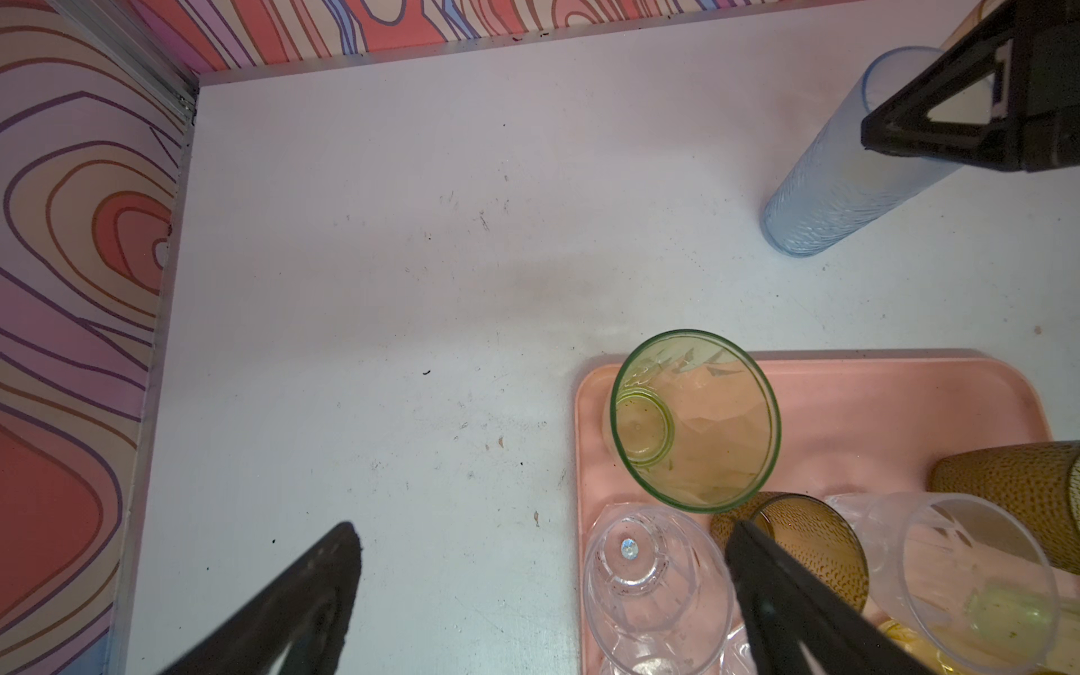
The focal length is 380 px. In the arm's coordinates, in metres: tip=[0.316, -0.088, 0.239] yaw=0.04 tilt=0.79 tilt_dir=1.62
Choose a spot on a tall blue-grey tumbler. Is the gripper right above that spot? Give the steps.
Tall blue-grey tumbler: pixel (845, 184)
Going straight down, the gripper lands at: (543, 491)
Gap right in the image ≈ 0.215 m
Gap up in the image ≈ 0.193 m
Image right, in the arm's axes = (cos(yaw), sin(yaw)) = (cos(0.04), sin(0.04)) = (0.999, 0.040)
Image up, in the arm's axes = (-sin(yaw), cos(yaw)) = (-0.040, 0.999)
Move = gap right × image right + gap up × image up = 0.215 × (0.999, 0.040) + 0.193 × (-0.040, 0.999) = (0.207, 0.201) m
Goal = tip + move = (0.316, -0.088) + (0.207, 0.201) = (0.523, 0.113) m
Length of the move = √(0.207² + 0.201²) = 0.289 m
Lined up (within 0.02 m)? 0.289 ≥ 0.02, so no
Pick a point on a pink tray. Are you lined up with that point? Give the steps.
Pink tray: pixel (875, 418)
Going straight down, the gripper lands at: (543, 491)
Gap right in the image ≈ 0.279 m
Gap up in the image ≈ 0.052 m
Image right, in the arm's axes = (cos(yaw), sin(yaw)) = (cos(0.04), sin(0.04)) = (0.999, 0.040)
Image up, in the arm's axes = (-sin(yaw), cos(yaw)) = (-0.040, 0.999)
Move = gap right × image right + gap up × image up = 0.279 × (0.999, 0.040) + 0.052 × (-0.040, 0.999) = (0.277, 0.063) m
Goal = tip + move = (0.316, -0.088) + (0.277, 0.063) = (0.593, -0.025) m
Length of the move = √(0.277² + 0.063²) = 0.284 m
Lined up (within 0.02 m)? 0.284 ≥ 0.02, so no
